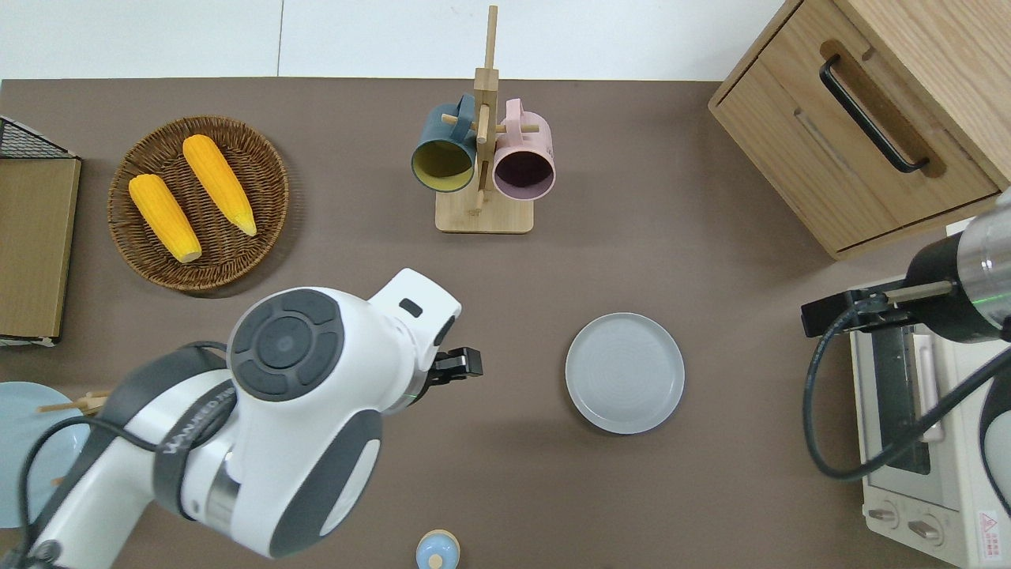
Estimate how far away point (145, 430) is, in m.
0.349
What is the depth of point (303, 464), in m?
0.335
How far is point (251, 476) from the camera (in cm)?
32.9
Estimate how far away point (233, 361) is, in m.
0.319
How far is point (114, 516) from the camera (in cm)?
35.4
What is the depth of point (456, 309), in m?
0.477
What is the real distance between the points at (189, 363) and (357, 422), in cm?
12.9
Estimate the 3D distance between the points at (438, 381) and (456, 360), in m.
0.039
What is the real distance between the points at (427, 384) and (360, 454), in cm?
16.6
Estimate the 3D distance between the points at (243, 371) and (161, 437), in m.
0.088
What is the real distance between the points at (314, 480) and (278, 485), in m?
0.021
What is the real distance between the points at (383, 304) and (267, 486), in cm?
17.8
